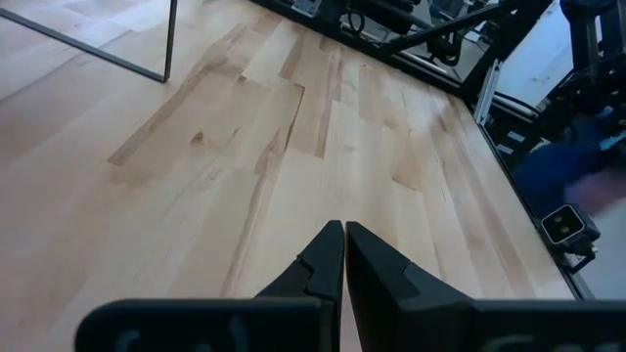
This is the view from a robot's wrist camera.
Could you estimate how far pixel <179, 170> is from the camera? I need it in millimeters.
approximately 262 mm
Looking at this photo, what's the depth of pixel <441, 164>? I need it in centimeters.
approximately 44.7 cm
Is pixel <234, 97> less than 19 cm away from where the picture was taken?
nope
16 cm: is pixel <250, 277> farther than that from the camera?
yep
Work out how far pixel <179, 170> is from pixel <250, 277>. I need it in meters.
approximately 0.109 m
